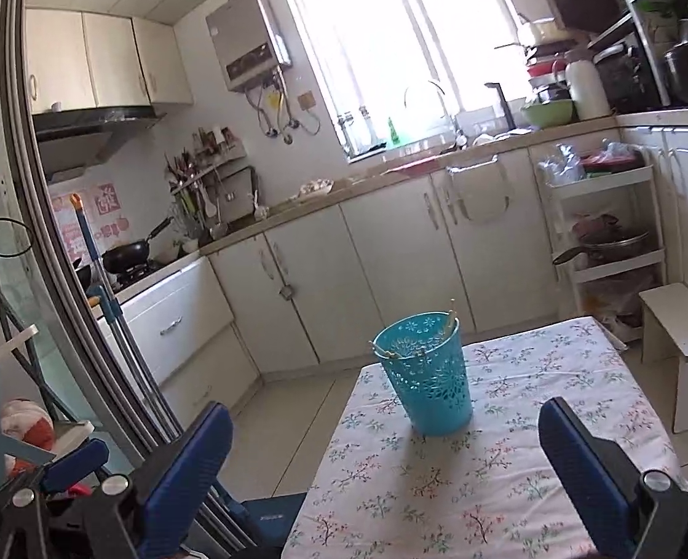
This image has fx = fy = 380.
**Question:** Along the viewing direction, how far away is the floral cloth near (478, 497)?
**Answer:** 15.3 inches.

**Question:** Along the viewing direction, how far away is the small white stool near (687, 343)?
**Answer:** 23.9 inches.

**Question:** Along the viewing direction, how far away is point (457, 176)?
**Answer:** 46.0 inches.

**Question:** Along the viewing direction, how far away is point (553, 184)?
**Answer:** 38.8 inches.

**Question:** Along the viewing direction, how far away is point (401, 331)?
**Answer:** 23.9 inches.

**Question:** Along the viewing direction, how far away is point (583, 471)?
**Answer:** 2.9 inches.

